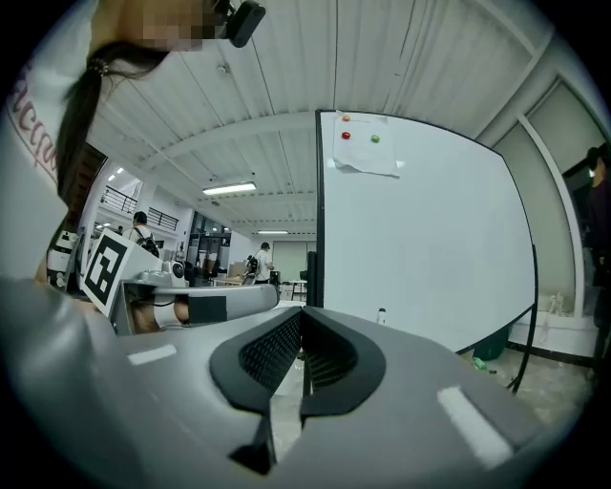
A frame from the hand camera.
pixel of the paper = (367, 154)
